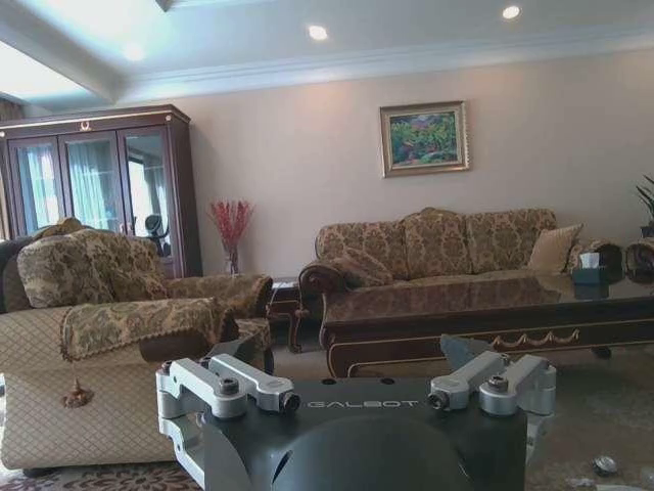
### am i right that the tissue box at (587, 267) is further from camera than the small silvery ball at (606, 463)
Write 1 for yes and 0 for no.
1

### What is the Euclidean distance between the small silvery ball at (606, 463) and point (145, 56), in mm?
4039

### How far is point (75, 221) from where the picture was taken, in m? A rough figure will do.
1.93

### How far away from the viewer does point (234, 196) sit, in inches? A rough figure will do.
150

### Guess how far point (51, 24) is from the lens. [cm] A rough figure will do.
284

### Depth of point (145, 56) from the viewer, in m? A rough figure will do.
3.43

